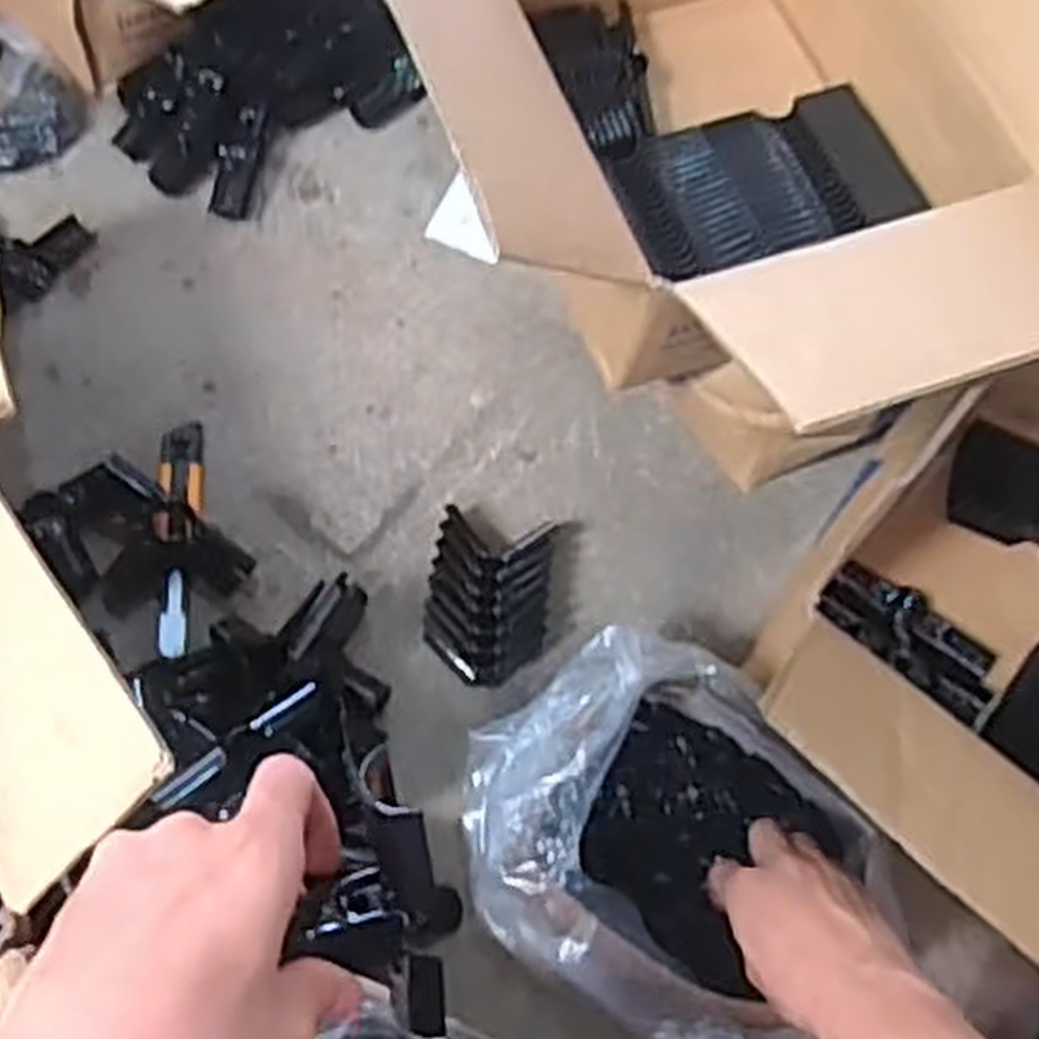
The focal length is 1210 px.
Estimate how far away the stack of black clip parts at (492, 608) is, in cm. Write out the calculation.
Endpoints: (476, 513), (476, 689)
Physical size ≈ 12.8 cm
Size in the image = 689 − 513 = 176 px
Distance from the camera = focal length × physical size / size in the image = 1210 × 12.8 / 176 = 88.0 cm
